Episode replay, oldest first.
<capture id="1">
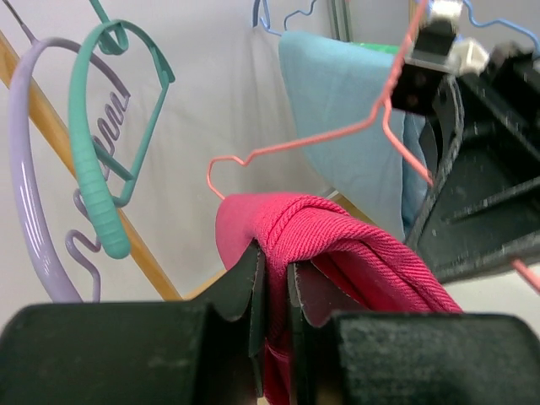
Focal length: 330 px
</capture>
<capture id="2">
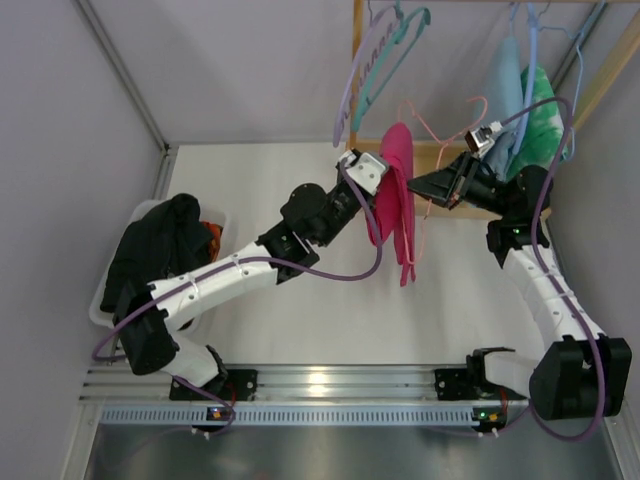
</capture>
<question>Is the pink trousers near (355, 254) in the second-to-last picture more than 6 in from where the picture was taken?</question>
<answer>Nope.</answer>
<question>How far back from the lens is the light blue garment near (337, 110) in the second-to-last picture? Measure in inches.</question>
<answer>Around 17.1 in.</answer>
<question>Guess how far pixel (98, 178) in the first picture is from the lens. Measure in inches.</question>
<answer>Around 6.9 in.</answer>
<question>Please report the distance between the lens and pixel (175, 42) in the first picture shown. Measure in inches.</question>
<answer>Around 20.4 in.</answer>
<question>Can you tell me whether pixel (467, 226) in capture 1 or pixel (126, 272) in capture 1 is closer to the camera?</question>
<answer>Pixel (467, 226) in capture 1.</answer>
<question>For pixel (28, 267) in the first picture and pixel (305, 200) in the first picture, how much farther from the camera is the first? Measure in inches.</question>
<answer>Around 14.5 in.</answer>
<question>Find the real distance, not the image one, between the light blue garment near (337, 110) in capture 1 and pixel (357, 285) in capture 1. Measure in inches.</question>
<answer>Around 13.5 in.</answer>
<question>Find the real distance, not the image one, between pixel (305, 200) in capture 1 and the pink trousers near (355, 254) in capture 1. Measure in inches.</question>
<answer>Around 1.1 in.</answer>
